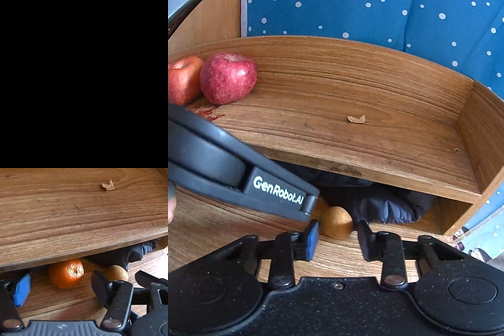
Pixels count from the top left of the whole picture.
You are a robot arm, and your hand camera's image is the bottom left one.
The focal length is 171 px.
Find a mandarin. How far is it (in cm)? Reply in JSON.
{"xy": [67, 272], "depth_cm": 15.1}
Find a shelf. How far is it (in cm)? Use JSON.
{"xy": [61, 211], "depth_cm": 13.2}
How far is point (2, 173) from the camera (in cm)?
13.8
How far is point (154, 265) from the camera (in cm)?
20.8
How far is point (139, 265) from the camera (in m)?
0.203
